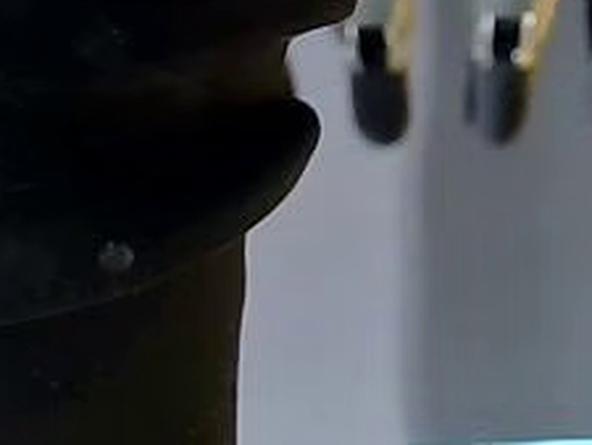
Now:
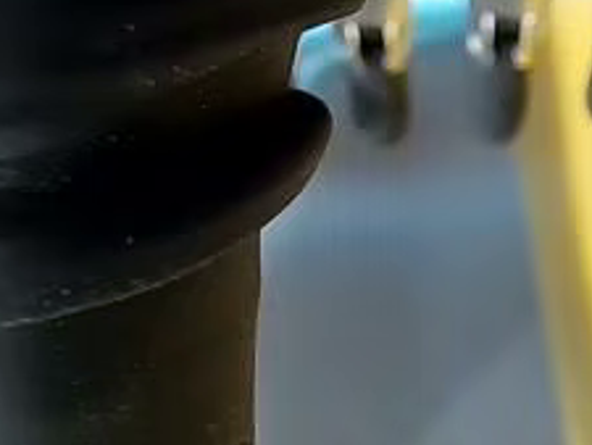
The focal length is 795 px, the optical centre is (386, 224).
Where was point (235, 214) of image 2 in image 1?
on the gripper
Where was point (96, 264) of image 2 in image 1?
on the gripper
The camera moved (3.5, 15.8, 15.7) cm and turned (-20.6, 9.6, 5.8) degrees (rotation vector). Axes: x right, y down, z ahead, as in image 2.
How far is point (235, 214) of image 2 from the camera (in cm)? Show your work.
Match in image 1: it moves with the camera, so can't triangulate
Depth by eye ≈ 6.8 cm
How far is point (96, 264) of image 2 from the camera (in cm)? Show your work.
Match in image 1: it moves with the camera, so can't triangulate
Depth by eye ≈ 6.2 cm
